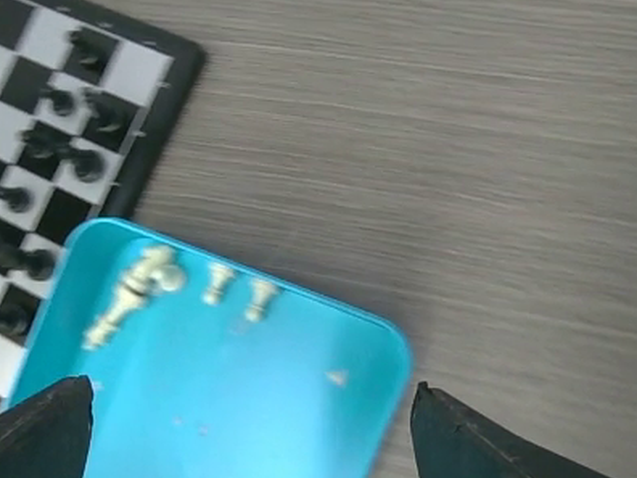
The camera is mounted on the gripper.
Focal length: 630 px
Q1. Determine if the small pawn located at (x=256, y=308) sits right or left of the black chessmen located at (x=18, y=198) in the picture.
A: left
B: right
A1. B

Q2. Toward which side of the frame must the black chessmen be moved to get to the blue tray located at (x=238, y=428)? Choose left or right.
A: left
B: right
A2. B

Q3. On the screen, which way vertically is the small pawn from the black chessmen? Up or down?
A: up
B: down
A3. B

